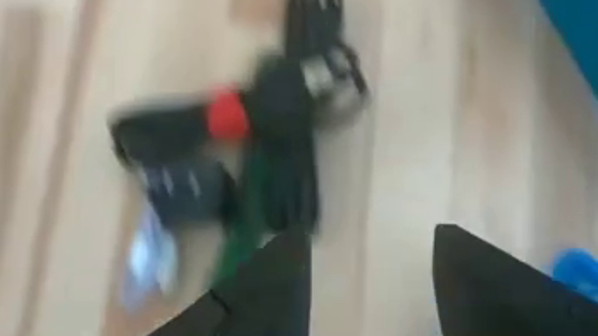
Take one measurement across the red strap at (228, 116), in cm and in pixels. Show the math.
True size ≈ 2.3 cm
Edges: (228, 90), (228, 138)
Apparent size = 138 - 90 = 48 px
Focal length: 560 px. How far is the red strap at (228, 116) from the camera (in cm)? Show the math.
Distance = focal length * true size / apparent size = 560 * 2.3 / 48 = 26.8 cm
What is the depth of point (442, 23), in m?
0.325
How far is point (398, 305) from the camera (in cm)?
29.4
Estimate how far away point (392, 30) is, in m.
0.324
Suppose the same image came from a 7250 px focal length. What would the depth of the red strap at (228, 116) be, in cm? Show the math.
Distance = focal length * true size / apparent size = 7250 * 2.3 / 48 = 347.4 cm
